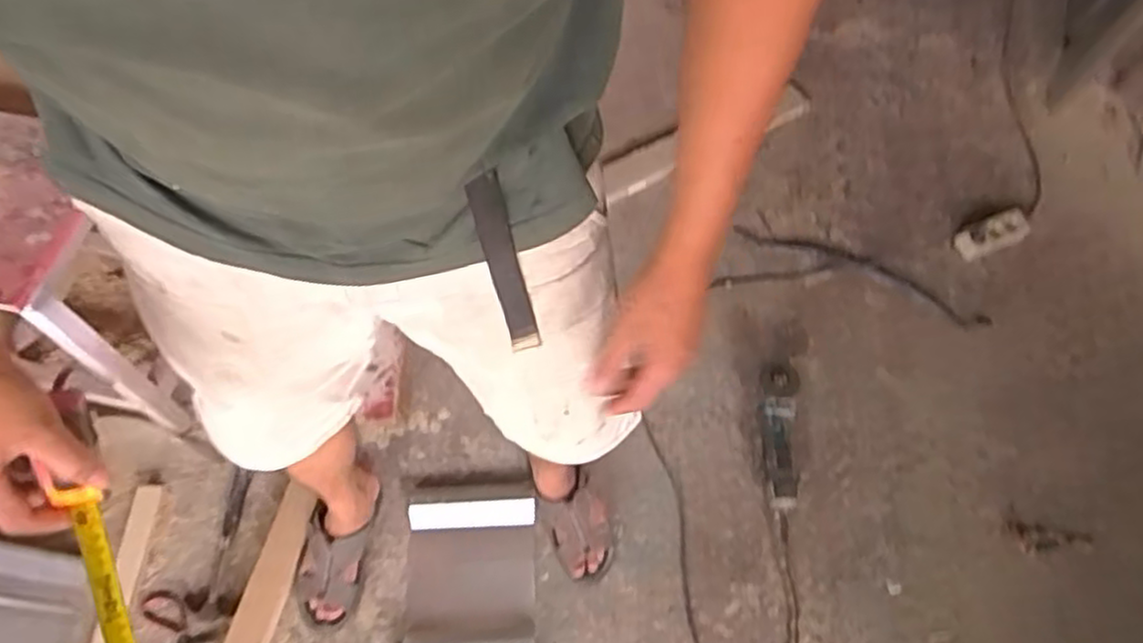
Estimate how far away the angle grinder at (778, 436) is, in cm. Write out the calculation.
Edge pixels: (778, 361), (777, 510)
True size: about 28.1 cm
Size in the image = sqrt((778 - 777)^2 + (510 - 361)^2) = 149 px
Focal length: about 730 px
Distance = focal length * true size / size in the image = 730 * 28.1 / 149 = 137.7 cm
